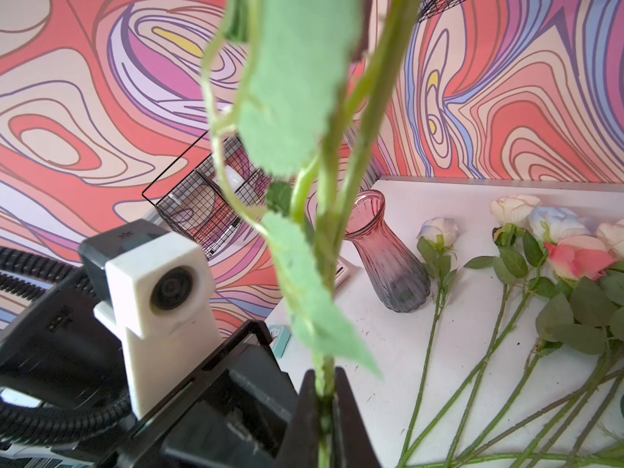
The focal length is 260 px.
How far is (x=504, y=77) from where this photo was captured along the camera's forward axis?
45.5cm

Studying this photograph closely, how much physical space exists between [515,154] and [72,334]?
2.318ft

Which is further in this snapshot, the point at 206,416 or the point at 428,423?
the point at 428,423

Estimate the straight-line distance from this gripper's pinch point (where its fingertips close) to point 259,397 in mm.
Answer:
50

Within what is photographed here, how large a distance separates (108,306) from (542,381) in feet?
1.493

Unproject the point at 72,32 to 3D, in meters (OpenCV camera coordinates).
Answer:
(-0.446, -0.355, 0.503)

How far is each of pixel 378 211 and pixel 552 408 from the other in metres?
0.308

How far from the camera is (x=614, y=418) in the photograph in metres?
0.266

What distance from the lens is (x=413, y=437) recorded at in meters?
0.363

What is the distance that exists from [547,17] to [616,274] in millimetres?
350

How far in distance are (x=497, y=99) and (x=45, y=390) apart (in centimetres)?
68.5

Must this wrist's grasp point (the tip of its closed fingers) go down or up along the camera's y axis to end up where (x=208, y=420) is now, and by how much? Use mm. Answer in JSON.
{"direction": "down", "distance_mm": 28}

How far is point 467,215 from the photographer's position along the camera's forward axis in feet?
1.851

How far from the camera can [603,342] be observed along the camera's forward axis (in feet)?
0.936

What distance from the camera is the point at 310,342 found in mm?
80

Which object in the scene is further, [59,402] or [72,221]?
[72,221]

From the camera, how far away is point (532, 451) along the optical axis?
11.23 inches

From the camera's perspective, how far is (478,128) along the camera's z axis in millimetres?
551

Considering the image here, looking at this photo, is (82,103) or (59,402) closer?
(59,402)

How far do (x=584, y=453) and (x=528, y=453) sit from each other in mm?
49

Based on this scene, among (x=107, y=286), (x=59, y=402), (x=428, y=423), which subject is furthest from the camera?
(x=428, y=423)

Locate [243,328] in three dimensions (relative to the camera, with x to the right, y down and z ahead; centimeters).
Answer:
(-4.5, 5.9, 17.5)

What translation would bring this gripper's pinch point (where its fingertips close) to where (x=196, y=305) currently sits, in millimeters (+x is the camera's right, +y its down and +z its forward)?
(-56, -19, 30)

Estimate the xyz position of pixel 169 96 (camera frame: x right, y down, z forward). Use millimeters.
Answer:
(-318, -290, 598)

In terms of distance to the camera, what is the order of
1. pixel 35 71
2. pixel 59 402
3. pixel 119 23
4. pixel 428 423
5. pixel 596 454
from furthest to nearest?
pixel 119 23 > pixel 35 71 > pixel 428 423 > pixel 596 454 > pixel 59 402

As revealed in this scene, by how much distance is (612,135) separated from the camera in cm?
40.1

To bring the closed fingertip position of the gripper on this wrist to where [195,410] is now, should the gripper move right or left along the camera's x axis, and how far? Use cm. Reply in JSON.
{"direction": "left", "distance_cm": 5.5}
